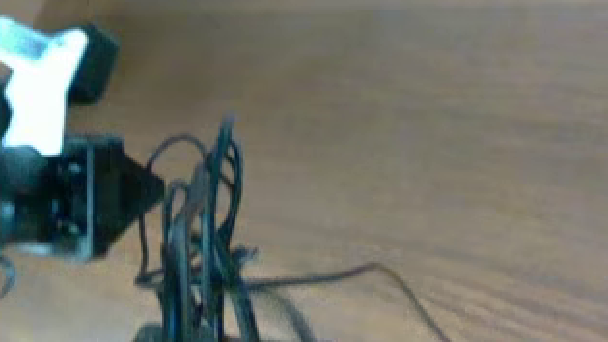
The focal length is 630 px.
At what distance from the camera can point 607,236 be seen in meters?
0.470

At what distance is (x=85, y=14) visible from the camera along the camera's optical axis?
921 mm

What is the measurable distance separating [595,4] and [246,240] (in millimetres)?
354

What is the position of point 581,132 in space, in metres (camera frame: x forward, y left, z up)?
(0.506, -0.200, 0.030)

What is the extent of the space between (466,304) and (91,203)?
0.978 ft

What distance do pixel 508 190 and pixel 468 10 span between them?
7.05 inches

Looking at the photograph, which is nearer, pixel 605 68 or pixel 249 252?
pixel 605 68

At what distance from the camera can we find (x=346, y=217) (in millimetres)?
568

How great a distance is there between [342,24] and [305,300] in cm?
28.6

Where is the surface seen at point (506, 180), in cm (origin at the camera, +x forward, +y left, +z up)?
(51.7, -15.0, -0.6)

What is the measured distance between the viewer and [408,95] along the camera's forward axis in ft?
1.931

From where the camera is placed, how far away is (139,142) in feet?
2.427

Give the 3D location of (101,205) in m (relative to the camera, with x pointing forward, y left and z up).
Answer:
(0.321, 0.107, -0.019)

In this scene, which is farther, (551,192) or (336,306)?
(336,306)

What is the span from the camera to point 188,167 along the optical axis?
0.684m

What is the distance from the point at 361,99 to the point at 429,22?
0.095 metres

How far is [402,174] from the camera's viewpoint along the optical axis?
55.9 centimetres

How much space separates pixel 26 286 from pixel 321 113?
0.422 m

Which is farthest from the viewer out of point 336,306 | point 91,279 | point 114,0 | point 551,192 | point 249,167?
point 114,0

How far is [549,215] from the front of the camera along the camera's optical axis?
0.493 metres

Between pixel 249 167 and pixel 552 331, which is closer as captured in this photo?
pixel 552 331

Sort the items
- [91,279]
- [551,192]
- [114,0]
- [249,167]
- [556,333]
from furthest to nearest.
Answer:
1. [114,0]
2. [91,279]
3. [249,167]
4. [551,192]
5. [556,333]

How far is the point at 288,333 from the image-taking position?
55.0cm
